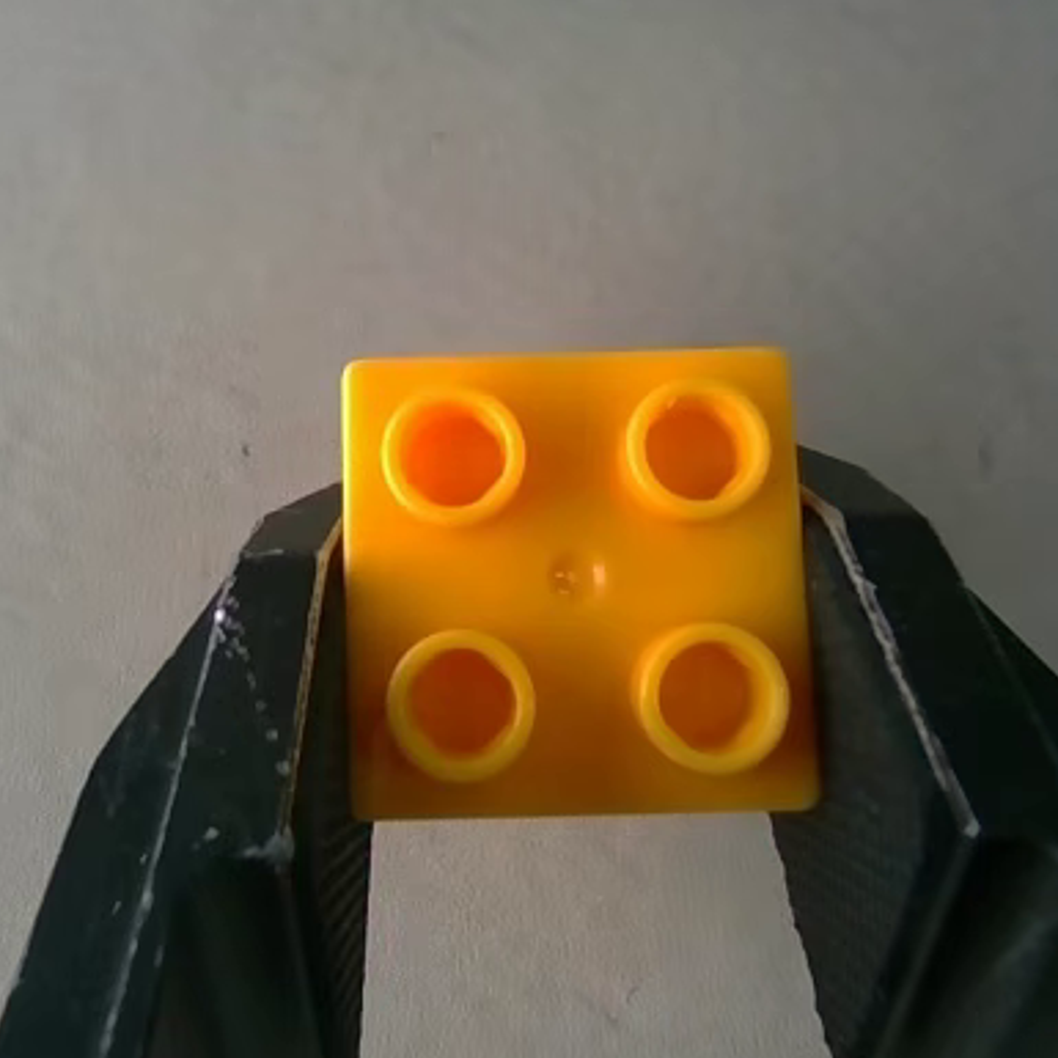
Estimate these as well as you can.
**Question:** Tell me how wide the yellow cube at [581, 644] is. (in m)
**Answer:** It's about 0.03 meters across.

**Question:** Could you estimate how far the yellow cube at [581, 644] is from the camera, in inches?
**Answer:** That's 3 inches.

